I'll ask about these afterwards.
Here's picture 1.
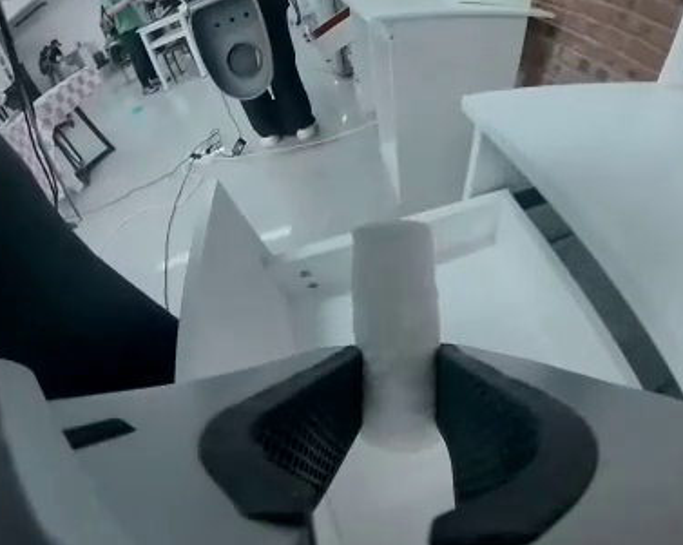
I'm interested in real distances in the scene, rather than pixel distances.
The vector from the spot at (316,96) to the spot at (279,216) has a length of 111.1cm.
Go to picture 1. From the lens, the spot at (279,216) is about 122.8cm away.
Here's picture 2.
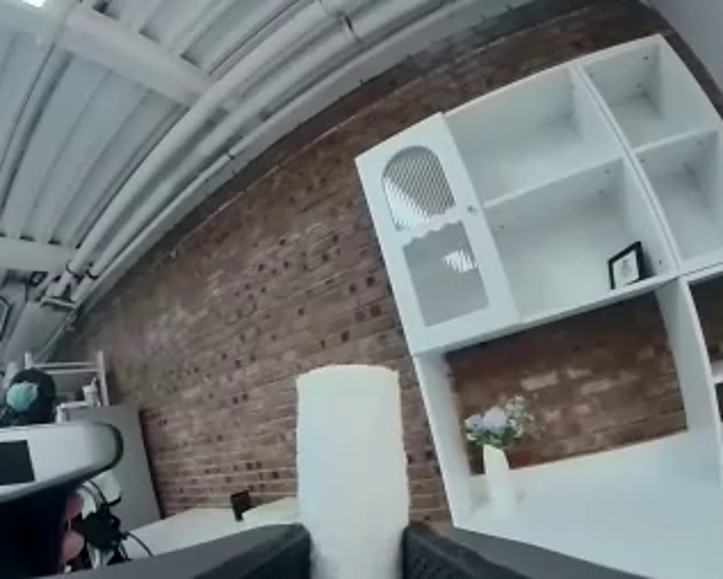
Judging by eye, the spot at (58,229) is 207.5cm from the camera.
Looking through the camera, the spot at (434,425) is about 85.3cm away.
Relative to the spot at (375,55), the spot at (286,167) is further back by 30.9cm.
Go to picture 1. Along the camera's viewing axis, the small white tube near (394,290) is 10.6cm out.
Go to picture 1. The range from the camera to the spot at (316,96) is 172.5cm.
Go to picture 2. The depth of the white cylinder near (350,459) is 9.6cm.
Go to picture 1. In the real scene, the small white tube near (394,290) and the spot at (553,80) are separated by 102.5cm, point to point.
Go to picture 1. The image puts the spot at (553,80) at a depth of 57.7cm.
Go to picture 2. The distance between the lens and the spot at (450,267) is 88.8cm.
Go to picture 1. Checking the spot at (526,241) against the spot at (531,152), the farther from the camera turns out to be the spot at (526,241).
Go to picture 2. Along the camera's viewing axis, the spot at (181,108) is 169.0cm out.
